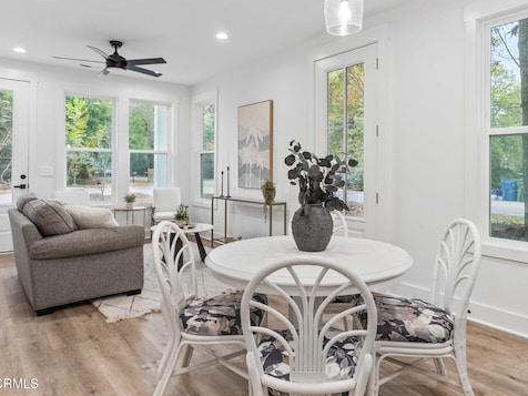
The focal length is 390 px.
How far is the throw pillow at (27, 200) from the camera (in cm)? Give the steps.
Endpoints: (16, 208), (34, 193)
True size ≈ 22.2 cm
Size in the image = √((34 - 16)² + (208 - 193)²) = 23 px
Distance = focal length · true size / size in the image = 390 · 22.2 / 23 = 376.4 cm
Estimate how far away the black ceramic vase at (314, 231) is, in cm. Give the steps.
Endpoints: (311, 204), (311, 252)
True size ≈ 24.5 cm
Size in the image = 252 - 204 = 48 px
Distance = focal length · true size / size in the image = 390 · 24.5 / 48 = 199.1 cm
